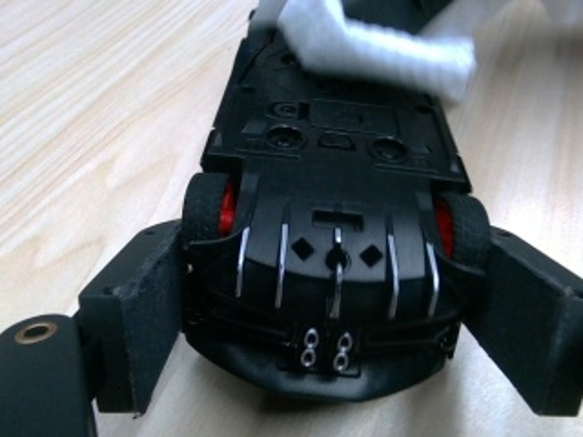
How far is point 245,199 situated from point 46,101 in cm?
14.9

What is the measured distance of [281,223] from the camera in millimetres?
74

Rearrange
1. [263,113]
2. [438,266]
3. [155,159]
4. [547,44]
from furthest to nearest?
[547,44]
[155,159]
[263,113]
[438,266]

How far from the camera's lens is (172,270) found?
0.076 m

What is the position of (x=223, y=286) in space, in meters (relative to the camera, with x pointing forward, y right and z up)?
(0.075, -0.013, -0.013)

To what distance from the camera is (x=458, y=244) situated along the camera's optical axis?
3.05 inches

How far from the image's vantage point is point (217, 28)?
20.4cm

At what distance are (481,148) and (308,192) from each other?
0.101m

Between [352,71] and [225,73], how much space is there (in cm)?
9.9

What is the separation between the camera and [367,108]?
9.8cm

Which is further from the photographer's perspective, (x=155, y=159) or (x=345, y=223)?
(x=155, y=159)

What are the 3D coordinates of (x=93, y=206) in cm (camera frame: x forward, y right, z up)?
(13.9, -7.1, 0.4)

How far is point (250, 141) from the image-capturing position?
0.088m

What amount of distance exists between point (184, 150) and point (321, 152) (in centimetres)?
8.4

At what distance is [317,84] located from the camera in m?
0.103

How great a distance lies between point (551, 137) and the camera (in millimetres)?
153

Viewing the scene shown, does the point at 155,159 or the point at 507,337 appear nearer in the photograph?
the point at 507,337

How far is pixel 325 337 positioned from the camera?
0.241 feet

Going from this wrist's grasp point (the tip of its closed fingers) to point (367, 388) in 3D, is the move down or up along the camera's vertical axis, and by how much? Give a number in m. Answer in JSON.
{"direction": "down", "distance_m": 0.027}

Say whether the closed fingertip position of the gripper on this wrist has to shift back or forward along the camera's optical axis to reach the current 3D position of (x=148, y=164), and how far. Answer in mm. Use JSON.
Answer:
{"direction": "forward", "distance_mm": 38}

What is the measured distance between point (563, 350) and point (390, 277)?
2.9 cm

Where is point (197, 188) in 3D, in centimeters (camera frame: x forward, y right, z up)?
(8.1, -1.9, 0.6)

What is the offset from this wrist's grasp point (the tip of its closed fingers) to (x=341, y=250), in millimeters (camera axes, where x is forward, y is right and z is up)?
(-41, 1, 1)

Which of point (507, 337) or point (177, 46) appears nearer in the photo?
point (507, 337)

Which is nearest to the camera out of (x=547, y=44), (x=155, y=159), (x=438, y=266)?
(x=438, y=266)

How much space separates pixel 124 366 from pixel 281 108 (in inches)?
2.57

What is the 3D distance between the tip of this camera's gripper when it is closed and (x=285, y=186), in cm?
3.7
